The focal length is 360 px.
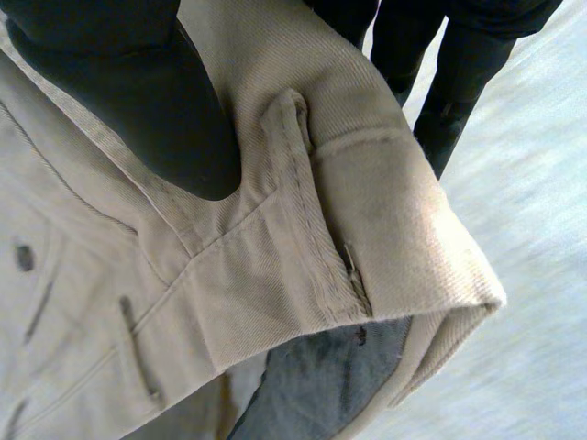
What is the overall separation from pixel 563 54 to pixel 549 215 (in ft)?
0.646

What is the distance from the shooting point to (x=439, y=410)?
45.1cm

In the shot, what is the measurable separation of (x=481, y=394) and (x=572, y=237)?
22.5 centimetres

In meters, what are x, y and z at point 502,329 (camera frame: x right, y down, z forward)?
(0.270, 0.144, 0.456)

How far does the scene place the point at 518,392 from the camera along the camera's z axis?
0.430 metres

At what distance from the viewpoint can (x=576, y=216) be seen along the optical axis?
443 mm

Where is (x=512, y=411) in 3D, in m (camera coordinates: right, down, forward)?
(0.265, 0.232, 0.427)

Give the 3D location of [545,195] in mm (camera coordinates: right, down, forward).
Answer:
(323, -27, 454)

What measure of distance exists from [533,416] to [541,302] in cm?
13.3

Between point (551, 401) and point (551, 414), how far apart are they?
0.015 m

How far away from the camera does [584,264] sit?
0.440 m

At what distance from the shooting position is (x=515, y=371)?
43.8cm

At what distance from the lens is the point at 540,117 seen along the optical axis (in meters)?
0.450

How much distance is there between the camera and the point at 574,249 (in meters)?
0.444

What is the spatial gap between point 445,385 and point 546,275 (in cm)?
18.9

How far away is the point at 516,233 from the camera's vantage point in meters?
0.464

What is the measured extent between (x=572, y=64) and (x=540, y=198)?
164mm

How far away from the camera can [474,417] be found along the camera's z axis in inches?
17.17
